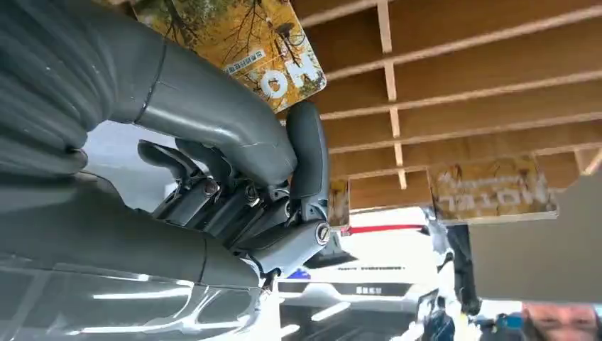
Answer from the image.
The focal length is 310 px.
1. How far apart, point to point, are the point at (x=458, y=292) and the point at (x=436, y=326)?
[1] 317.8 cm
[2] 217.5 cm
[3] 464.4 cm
[1] 317.8 cm
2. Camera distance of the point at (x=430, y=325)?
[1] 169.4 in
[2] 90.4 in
[1] 169.4 in
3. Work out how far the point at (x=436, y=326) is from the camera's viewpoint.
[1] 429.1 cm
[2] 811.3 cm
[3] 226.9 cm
[1] 429.1 cm
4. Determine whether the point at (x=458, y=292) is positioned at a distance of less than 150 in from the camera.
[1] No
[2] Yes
[2] Yes
